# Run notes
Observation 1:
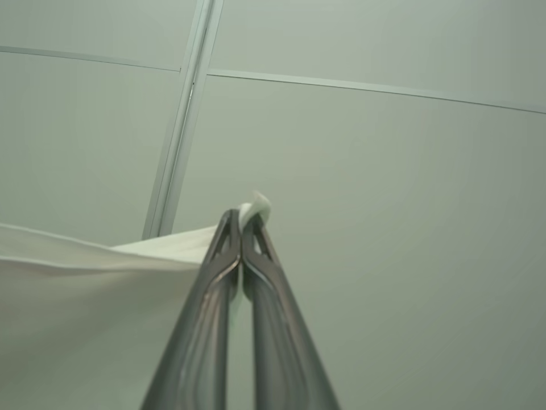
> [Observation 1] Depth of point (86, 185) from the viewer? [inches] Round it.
27 inches
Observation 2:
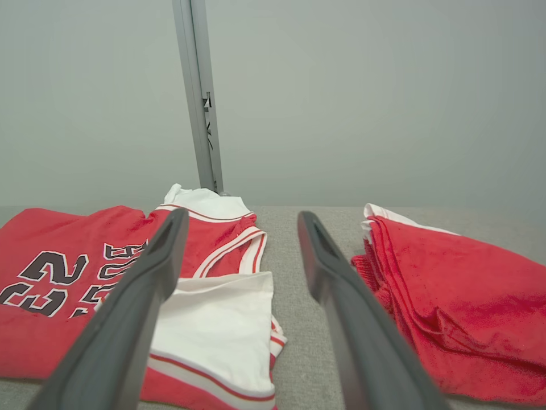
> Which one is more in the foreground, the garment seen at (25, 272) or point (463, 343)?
point (463, 343)
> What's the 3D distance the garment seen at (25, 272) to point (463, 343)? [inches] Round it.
16 inches
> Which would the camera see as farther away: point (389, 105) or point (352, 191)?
point (352, 191)
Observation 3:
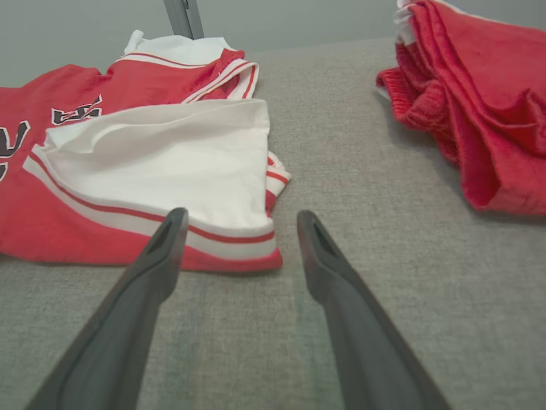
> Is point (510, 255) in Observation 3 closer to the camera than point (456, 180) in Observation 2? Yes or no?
yes
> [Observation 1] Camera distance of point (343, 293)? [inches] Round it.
26 inches
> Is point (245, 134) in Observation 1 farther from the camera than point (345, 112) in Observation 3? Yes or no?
yes
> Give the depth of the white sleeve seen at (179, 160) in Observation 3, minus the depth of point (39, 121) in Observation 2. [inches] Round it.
-21 inches
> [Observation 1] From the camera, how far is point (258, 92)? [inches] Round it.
29 inches
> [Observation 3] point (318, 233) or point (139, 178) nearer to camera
point (318, 233)
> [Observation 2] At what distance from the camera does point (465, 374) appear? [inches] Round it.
8 inches
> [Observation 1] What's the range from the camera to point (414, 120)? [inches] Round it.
28 inches
